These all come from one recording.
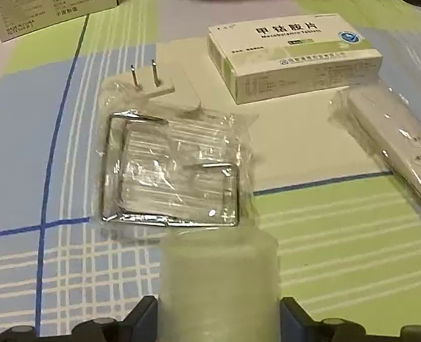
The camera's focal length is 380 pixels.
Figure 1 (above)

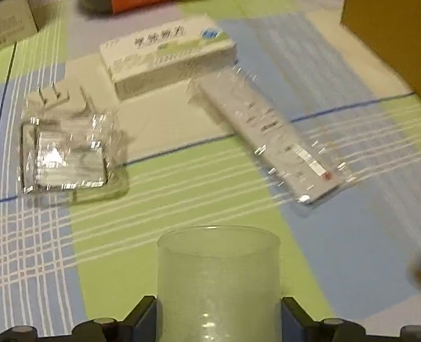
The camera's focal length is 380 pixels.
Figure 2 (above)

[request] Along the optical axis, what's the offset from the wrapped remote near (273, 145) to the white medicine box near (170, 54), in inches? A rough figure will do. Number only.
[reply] 2
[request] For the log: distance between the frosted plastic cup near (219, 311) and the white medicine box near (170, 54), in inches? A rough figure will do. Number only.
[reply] 10
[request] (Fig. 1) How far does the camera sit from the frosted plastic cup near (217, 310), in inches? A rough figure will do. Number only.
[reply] 5
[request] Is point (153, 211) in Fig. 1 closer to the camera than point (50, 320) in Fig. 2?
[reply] yes
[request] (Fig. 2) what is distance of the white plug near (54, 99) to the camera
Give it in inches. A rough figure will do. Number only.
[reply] 12
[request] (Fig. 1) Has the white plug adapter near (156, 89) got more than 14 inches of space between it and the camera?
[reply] no
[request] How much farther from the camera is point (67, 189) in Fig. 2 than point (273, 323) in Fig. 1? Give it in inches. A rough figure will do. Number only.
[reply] 5
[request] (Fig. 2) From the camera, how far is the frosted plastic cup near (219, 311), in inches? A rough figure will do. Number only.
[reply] 5
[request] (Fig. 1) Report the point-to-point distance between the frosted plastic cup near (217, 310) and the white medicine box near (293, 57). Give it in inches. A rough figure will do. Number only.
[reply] 7
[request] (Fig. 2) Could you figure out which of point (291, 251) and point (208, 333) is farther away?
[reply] point (291, 251)
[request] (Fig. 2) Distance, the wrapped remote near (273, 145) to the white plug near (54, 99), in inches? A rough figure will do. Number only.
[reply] 7
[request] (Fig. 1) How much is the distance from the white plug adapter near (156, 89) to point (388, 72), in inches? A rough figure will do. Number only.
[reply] 8
